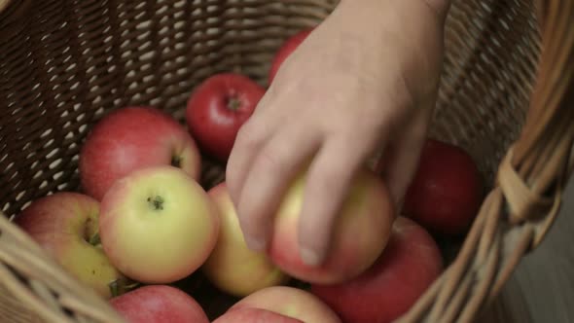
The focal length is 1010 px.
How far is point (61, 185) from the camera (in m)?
0.687
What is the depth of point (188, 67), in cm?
74.1
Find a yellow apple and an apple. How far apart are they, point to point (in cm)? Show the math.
Yellow apple: at (158, 225), depth ≈ 57.5 cm
Apple: at (345, 235), depth ≈ 51.6 cm
Offset in the image plane ≈ 10.3 cm
Depth offset = 57.5 - 51.6 = 5.9 cm
Distance = sqrt(offset in the image plane^2 + depth offset^2) = sqrt(10.3^2 + 5.9^2) = 11.9 cm
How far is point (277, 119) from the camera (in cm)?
48.4
